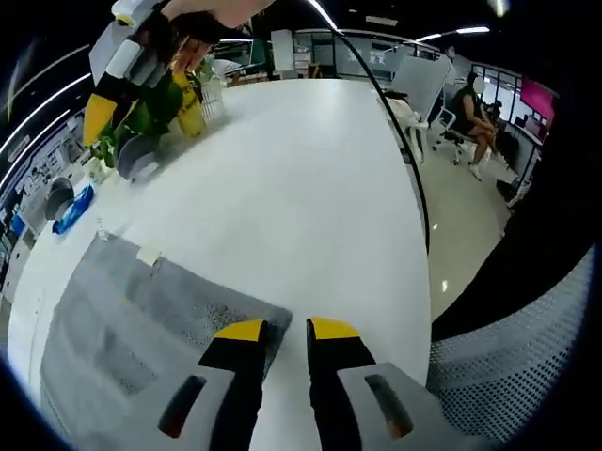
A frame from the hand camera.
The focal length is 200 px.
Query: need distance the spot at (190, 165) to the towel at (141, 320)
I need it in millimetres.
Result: 264 mm
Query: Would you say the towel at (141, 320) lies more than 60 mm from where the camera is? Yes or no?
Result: yes
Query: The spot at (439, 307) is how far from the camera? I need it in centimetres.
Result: 82.9 cm
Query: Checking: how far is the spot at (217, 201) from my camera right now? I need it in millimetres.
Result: 224 mm
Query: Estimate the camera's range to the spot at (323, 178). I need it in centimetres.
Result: 23.4 cm
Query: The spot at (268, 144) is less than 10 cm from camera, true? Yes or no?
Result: no
